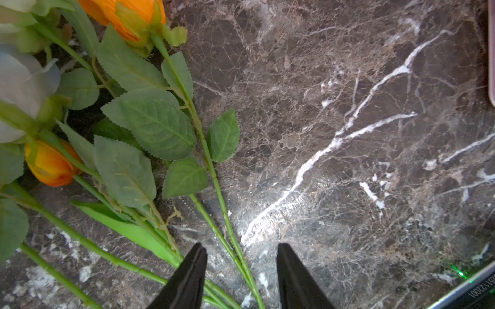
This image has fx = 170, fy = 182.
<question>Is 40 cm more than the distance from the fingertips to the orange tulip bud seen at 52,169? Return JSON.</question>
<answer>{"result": true}</answer>
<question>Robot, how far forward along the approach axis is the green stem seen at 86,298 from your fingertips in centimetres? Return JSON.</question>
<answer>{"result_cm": 3.2}</answer>
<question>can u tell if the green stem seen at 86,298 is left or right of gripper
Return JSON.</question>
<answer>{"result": "left"}</answer>
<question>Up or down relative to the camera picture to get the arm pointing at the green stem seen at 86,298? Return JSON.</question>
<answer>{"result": "down"}</answer>
